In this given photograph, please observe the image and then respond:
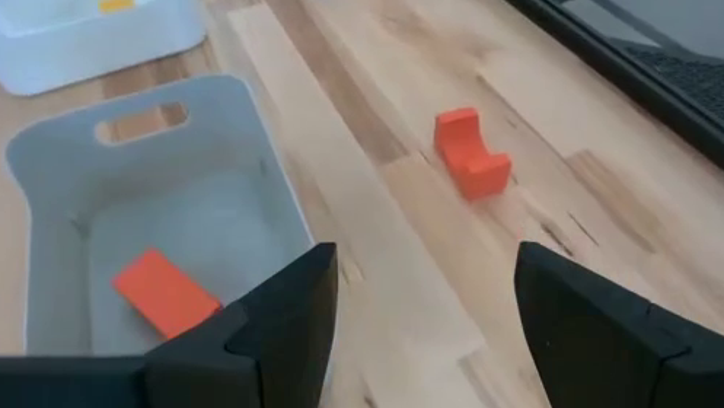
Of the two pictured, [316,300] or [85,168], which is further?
[85,168]

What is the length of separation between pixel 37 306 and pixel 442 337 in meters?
0.208

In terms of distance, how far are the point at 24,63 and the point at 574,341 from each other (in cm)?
46.3

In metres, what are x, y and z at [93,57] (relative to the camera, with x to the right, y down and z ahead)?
(-0.231, -0.127, 0.411)

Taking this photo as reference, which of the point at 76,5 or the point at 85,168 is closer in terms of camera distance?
the point at 85,168

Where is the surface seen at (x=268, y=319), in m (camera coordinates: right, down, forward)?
(-0.013, 0.017, 0.070)

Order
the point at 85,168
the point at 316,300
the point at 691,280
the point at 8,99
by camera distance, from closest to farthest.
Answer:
the point at 316,300
the point at 691,280
the point at 85,168
the point at 8,99

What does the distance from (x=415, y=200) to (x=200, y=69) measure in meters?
0.244

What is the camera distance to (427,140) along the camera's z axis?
364 millimetres

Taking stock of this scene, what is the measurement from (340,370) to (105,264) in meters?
0.167

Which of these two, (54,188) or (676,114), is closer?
(54,188)

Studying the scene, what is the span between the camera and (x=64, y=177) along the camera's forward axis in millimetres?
297

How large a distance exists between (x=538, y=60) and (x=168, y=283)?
1.159 ft

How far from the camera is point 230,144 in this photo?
32.9 cm

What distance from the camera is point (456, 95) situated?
1.292ft

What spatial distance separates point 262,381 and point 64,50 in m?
0.434

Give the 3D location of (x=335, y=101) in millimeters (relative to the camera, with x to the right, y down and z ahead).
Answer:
(-21, -87, 396)

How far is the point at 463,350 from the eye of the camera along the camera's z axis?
26.4 cm

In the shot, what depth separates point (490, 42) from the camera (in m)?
0.436

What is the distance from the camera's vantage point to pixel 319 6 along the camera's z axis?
1.602 ft

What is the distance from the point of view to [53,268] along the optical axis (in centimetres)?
26.6

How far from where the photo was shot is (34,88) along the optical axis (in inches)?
16.19

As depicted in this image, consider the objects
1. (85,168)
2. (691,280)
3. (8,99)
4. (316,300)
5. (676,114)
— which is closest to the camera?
(316,300)
